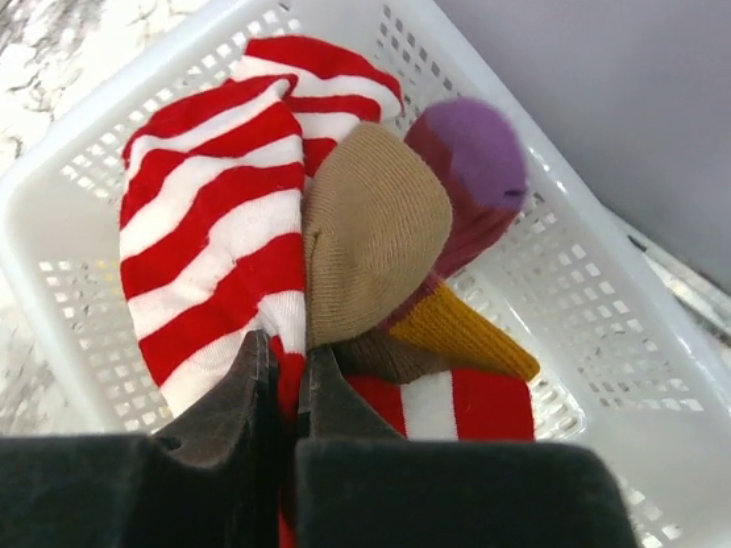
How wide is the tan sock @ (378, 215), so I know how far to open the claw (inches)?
Around 1.4in
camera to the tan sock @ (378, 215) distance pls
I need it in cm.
Around 13.0cm
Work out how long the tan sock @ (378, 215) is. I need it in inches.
Around 2.0in
